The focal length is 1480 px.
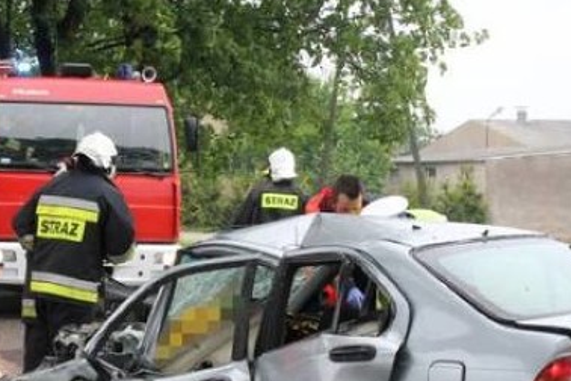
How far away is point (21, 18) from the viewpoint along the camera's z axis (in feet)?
98.1

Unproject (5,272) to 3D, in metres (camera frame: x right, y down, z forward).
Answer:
(-3.03, 0.88, 15.84)

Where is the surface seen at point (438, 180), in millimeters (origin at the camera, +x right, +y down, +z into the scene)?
(7378, -448, 72803)

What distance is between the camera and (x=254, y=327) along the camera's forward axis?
6909 mm

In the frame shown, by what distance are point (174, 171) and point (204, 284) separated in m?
8.78

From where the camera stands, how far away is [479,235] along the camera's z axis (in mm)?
6926

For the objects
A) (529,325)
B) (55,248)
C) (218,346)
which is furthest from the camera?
(55,248)

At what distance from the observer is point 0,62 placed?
56.4ft

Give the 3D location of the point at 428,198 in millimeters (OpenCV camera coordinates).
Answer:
(5079, 315, 53733)

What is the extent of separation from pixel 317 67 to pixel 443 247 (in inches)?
839

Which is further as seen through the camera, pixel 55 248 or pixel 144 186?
pixel 144 186

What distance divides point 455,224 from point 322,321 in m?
0.85

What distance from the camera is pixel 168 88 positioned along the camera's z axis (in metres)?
26.3

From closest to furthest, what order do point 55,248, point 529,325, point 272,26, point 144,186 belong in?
point 529,325, point 55,248, point 144,186, point 272,26

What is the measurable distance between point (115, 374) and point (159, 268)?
857 centimetres

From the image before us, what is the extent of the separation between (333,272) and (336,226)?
0.97 feet

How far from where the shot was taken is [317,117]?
2978 cm

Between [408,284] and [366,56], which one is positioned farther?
[366,56]

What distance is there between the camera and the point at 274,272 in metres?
6.91

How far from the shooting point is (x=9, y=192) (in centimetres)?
1569

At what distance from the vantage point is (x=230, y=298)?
713 cm

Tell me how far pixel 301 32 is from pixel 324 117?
405cm

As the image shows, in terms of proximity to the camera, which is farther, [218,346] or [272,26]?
[272,26]
